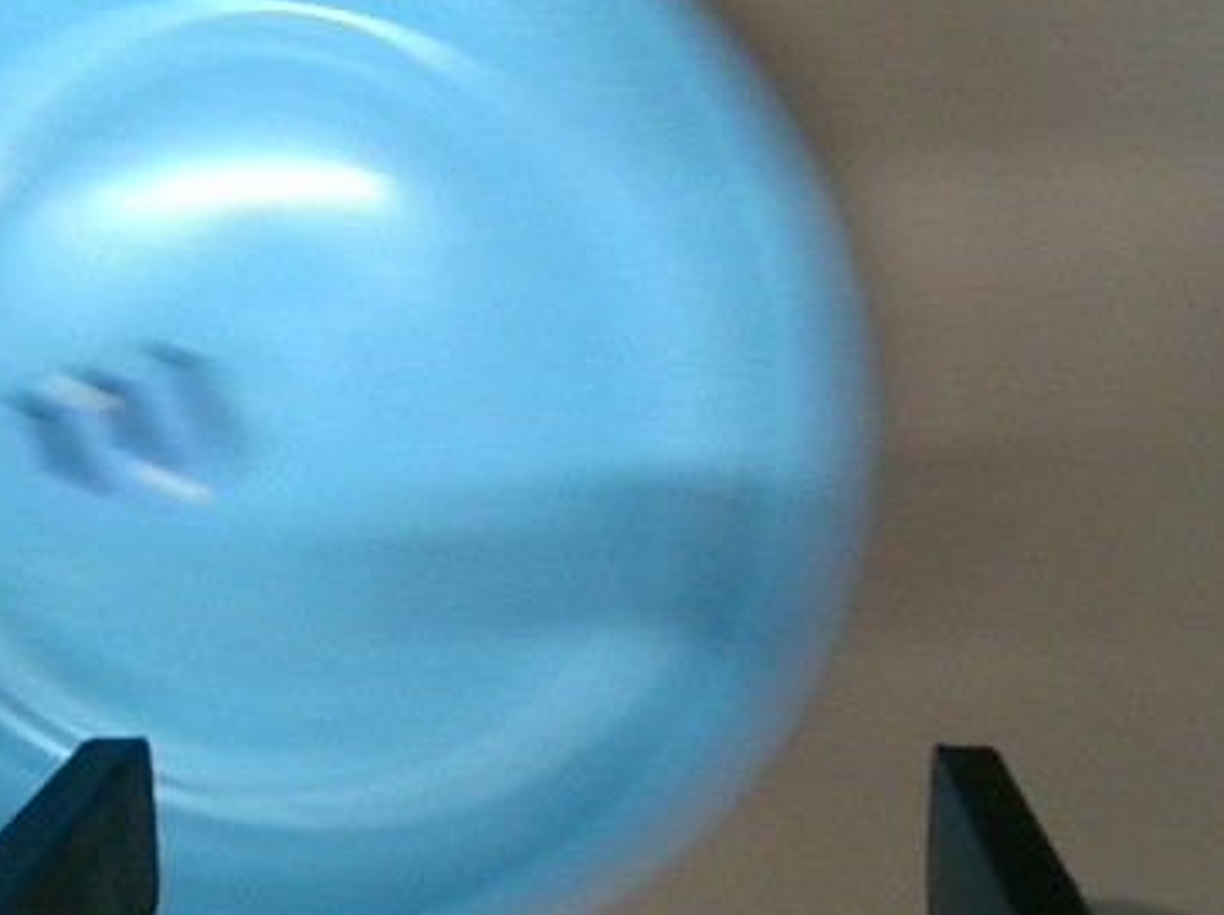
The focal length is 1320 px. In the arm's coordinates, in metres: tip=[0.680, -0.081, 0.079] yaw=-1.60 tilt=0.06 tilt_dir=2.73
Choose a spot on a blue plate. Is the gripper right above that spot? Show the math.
Blue plate: pixel (232, 293)
Spot straight below the gripper: (575, 619)
Gap right in the picture ≈ -0.058 m
Gap up in the picture ≈ 0.058 m
Picture right, in the arm's axes = (cos(yaw), sin(yaw)) = (cos(-1.60), sin(-1.60)) = (-0.029, -1.000)
Picture up, in the arm's axes = (-sin(yaw), cos(yaw)) = (1.000, -0.029)
Move = gap right × picture right + gap up × picture up = -0.058 × (-0.029, -1.000) + 0.058 × (1.000, -0.029) = (0.060, 0.056) m
Target = tip + move = (0.680, -0.081) + (0.060, 0.056) = (0.740, -0.025) m
Length of the move = √(0.060² + 0.056²) = 0.082 m
Lined up (within 0.02 m)? 0.082 ≥ 0.02, so no
